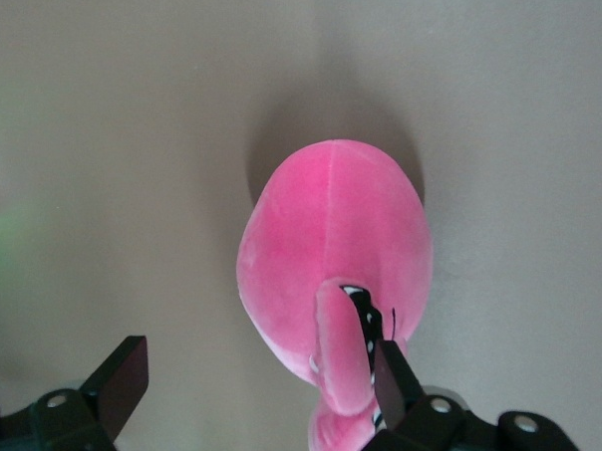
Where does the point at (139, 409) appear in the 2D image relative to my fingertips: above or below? below
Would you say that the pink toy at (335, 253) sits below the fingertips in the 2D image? no
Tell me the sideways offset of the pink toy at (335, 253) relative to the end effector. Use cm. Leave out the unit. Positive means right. +3.7
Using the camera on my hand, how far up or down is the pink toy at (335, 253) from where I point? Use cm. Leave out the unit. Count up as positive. +3.9
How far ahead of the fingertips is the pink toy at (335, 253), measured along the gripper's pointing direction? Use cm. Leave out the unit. 4.9
